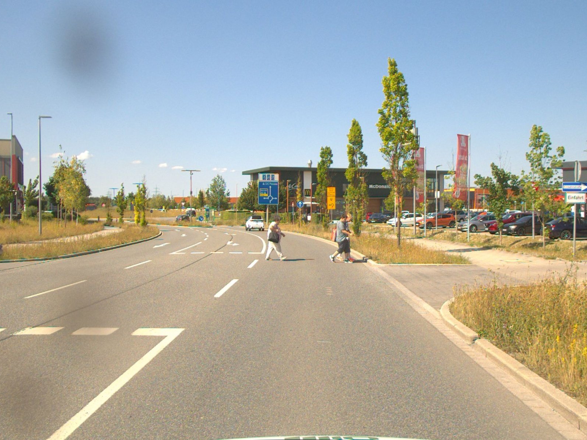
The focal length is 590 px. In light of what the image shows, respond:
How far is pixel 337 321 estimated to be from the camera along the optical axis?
8629 mm

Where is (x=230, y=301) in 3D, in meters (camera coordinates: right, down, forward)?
(-1.12, 1.38, 10.56)

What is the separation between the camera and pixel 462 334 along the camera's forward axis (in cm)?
781

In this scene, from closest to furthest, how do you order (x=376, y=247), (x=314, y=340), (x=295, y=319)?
(x=314, y=340), (x=295, y=319), (x=376, y=247)

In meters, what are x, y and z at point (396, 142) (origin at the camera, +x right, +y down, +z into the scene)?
(3.85, -2.77, 22.14)

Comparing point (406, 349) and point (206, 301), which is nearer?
point (406, 349)

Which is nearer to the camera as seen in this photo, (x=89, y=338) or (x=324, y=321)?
(x=89, y=338)

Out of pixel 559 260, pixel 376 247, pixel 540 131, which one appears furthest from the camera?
pixel 540 131

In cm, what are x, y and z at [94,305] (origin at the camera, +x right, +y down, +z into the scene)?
(-330, 136, 988)

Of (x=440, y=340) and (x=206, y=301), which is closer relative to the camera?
(x=440, y=340)

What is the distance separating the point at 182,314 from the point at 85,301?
2.19 metres

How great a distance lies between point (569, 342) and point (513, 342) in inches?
39.1

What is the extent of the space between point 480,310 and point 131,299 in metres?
5.99

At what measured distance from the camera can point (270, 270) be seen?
53.6 feet

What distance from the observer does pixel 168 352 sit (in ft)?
21.6

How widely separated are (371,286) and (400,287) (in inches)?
25.4

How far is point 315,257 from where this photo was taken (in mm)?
21567

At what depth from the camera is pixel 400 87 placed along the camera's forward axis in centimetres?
2220

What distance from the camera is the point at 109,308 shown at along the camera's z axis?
31.3 feet

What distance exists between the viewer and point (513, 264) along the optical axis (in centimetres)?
1694

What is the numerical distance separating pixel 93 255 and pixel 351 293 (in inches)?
593

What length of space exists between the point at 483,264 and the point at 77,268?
12.0 m

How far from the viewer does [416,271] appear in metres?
16.2
